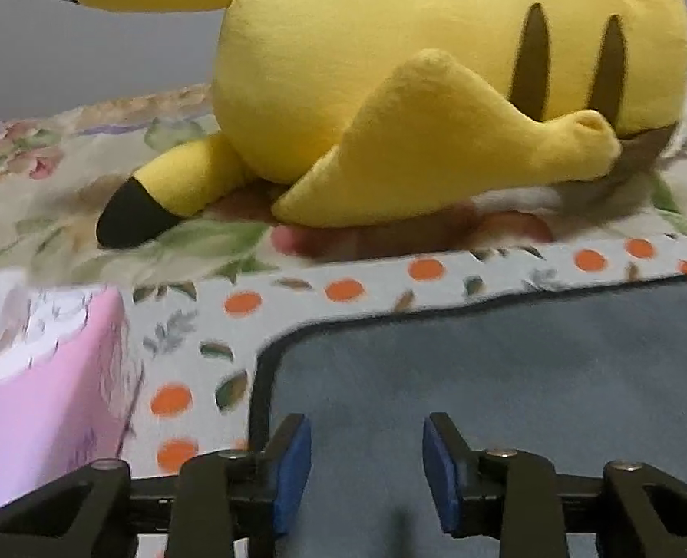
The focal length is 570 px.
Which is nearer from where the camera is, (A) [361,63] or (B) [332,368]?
(B) [332,368]

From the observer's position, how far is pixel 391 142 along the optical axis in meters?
0.31

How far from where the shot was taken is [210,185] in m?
0.45

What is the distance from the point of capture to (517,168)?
34.0 cm

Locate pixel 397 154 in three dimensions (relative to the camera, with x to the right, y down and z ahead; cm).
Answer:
(3.0, -7.1, 31.9)

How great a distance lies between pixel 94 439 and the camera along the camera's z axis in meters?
0.21

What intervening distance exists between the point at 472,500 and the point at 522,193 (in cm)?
36.6

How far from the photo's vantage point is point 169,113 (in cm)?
64.7

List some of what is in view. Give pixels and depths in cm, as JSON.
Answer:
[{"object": "big yellow plush toy", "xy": [443, 71], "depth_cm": 28.2}, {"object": "grey towel", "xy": [581, 371], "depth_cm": 24.0}]

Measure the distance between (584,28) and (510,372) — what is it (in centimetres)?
26.6

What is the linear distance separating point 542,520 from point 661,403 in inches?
6.93

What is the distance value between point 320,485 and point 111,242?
29.7 cm

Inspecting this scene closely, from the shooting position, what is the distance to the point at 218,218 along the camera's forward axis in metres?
0.44

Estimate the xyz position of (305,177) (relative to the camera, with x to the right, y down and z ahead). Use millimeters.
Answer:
(-24, -65, 365)

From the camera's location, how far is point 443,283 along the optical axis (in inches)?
12.64

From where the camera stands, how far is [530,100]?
37.8cm

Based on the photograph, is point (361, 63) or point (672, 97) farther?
point (672, 97)

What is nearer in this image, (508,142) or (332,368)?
(332,368)
